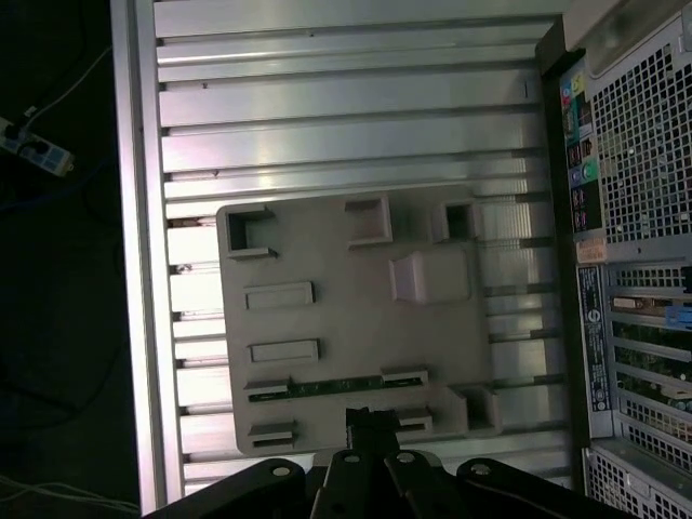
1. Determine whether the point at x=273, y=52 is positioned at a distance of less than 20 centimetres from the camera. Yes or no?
No
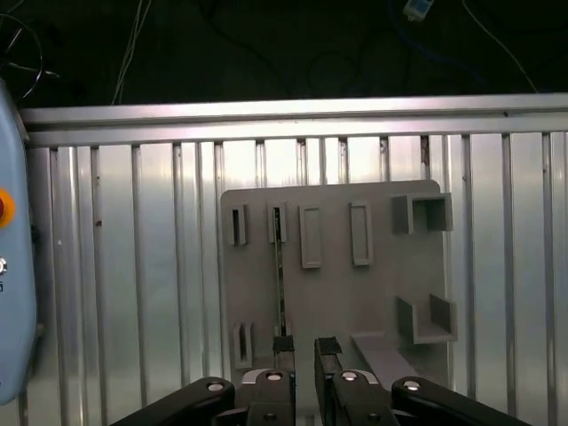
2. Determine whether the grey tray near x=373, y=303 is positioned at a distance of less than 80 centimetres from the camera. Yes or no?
Yes
